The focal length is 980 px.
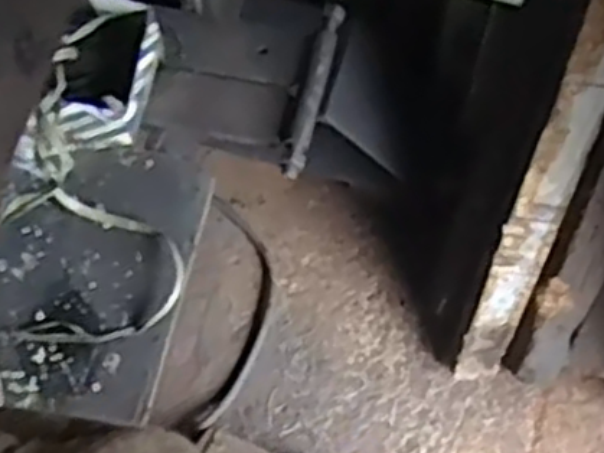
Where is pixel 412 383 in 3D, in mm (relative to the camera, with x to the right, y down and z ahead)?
(152, 214, 1321)

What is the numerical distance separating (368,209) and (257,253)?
168 millimetres

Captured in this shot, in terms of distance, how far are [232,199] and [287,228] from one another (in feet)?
0.303

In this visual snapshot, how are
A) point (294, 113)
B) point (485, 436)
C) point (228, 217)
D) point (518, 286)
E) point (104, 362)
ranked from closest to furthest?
point (104, 362)
point (294, 113)
point (518, 286)
point (485, 436)
point (228, 217)

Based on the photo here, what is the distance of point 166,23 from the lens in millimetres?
1054

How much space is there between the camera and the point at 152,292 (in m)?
0.957

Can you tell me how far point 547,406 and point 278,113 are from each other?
0.575 meters

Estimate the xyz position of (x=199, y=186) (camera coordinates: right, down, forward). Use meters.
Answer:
(-0.102, -0.038, 0.997)

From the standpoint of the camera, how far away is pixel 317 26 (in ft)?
3.445

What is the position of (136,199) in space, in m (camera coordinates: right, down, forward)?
(-0.166, -0.025, 0.996)

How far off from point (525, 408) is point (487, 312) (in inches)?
7.63

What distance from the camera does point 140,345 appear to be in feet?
3.068

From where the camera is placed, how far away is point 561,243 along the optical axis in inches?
43.49

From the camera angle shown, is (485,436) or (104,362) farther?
(485,436)

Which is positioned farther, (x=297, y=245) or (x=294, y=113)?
(x=297, y=245)

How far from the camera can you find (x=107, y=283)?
3.163 feet

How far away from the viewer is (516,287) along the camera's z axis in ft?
3.818

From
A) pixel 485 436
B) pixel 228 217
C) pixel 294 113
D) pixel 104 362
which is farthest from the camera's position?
pixel 228 217

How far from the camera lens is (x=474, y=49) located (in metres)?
1.259

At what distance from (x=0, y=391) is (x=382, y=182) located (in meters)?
0.618

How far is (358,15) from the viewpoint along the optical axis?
4.203 ft

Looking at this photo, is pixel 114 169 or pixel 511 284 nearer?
pixel 114 169

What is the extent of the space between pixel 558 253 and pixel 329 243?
379 millimetres
